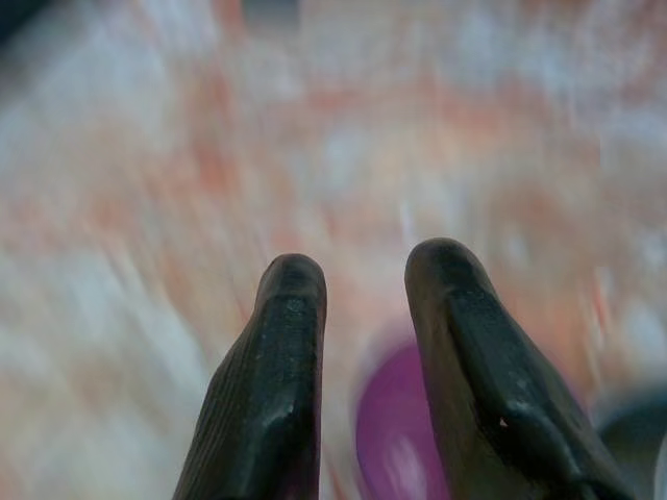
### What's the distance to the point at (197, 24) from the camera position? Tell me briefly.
Along the camera's viewing axis, the point at (197, 24) is 0.408 meters out.

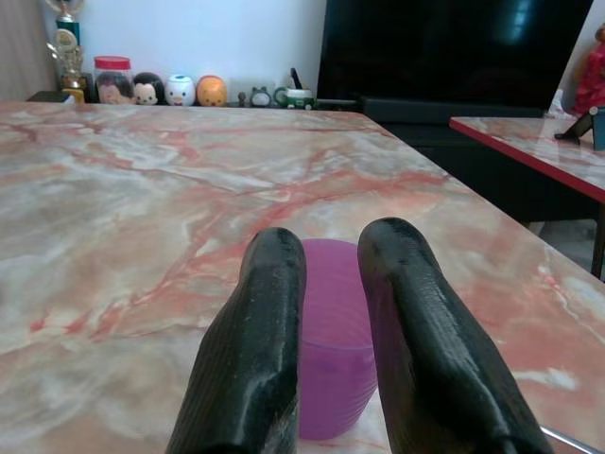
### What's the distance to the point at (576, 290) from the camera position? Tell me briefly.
Along the camera's viewing axis, the point at (576, 290) is 0.330 meters out.

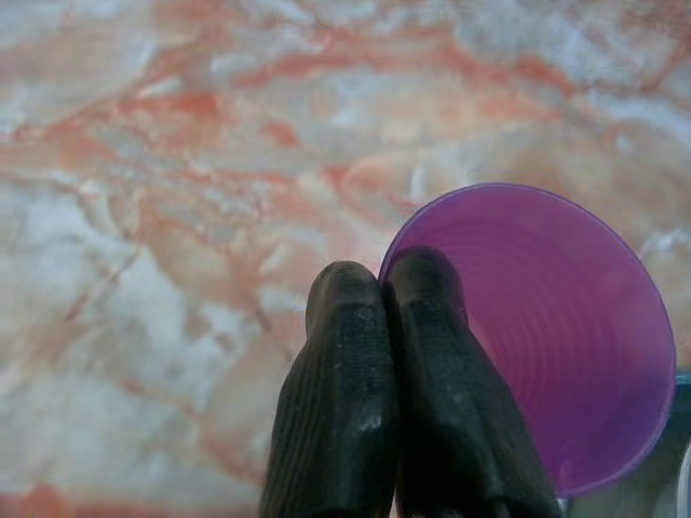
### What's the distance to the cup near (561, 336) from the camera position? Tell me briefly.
Along the camera's viewing axis, the cup near (561, 336) is 0.134 meters out.

